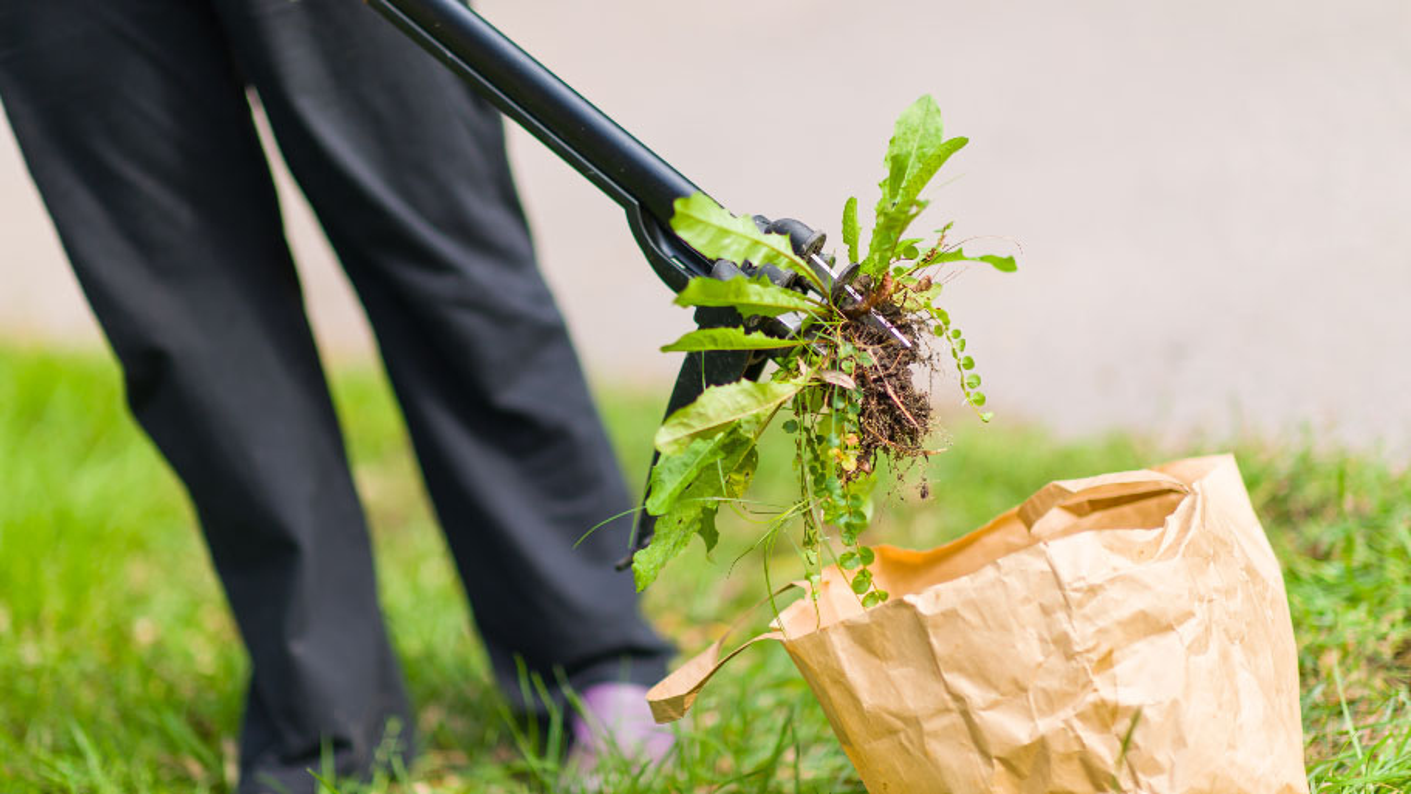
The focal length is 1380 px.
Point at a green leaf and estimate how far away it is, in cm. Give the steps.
Location: (907, 177)
Endpoints: (873, 273), (935, 101)
Span in pixels = √((935 - 873)² + (273 - 101)²) = 183 px
True span ≈ 10.8 cm
Depth = focal length × true span / span in pixels = 1380 × 10.8 / 183 = 81.4 cm
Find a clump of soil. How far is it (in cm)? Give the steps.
Location: (890, 381)
Endpoints: (882, 279), (899, 468)
Span in pixels = √((899 - 882)² + (468 - 279)²) = 190 px
True span ≈ 11.4 cm
Depth = focal length × true span / span in pixels = 1380 × 11.4 / 190 = 82.8 cm
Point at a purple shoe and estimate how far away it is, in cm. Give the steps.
Location: (616, 729)
Endpoints: (573, 735), (669, 728)
Span in pixels = √((669 - 573)² + (735 - 728)²) = 96 px
True span ≈ 8.3 cm
Depth = focal length × true span / span in pixels = 1380 × 8.3 / 96 = 119.3 cm
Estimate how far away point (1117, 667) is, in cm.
76.3
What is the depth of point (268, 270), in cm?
118.1
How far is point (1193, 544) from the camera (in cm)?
79.6
